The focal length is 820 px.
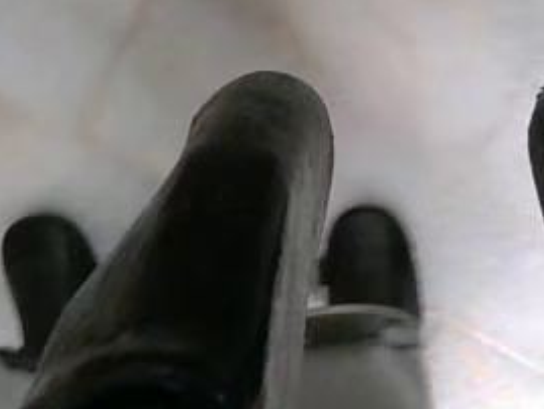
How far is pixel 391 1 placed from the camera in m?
0.611

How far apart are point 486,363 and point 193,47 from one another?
33.3cm

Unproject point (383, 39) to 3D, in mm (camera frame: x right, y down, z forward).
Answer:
(85, -125, 615)

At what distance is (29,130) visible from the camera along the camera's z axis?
66.4 centimetres

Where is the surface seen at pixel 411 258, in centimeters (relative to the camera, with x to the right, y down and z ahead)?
(10.8, 4.2, 62.4)

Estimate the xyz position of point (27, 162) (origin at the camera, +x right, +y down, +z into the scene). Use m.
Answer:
(-0.184, -0.032, 0.667)

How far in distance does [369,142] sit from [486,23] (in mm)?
127

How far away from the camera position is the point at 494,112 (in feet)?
1.987

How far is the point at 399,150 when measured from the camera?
2.037ft

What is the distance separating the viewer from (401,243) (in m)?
0.619

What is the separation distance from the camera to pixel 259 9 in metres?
0.628

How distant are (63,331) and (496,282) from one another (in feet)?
1.875

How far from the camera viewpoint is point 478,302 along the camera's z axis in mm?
620

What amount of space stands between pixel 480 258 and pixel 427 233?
4.5 cm

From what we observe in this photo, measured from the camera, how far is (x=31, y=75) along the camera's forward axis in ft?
2.163

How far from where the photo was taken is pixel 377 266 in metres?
0.601

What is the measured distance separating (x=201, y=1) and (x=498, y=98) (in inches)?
9.33
